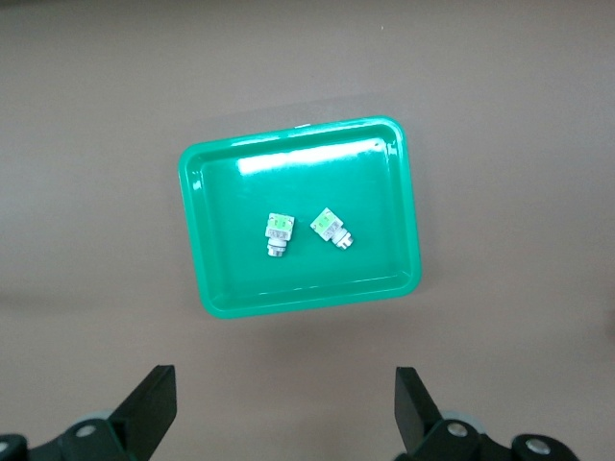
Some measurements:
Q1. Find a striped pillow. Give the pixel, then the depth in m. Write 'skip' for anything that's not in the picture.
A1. skip

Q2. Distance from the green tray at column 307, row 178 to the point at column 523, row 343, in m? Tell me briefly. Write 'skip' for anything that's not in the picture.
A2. Close to 0.429 m.

